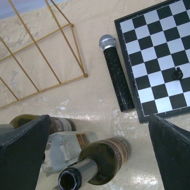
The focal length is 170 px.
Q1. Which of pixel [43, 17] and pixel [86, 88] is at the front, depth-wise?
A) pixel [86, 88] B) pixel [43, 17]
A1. A

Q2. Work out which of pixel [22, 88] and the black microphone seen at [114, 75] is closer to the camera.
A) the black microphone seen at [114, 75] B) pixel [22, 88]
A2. A

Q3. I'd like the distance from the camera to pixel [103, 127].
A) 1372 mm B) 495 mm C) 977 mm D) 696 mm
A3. B

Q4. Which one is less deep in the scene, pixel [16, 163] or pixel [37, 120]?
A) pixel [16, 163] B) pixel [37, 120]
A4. A

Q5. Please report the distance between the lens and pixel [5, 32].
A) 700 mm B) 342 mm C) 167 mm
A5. A

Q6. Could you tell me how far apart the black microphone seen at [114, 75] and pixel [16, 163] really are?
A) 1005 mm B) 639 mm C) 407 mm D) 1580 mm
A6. C

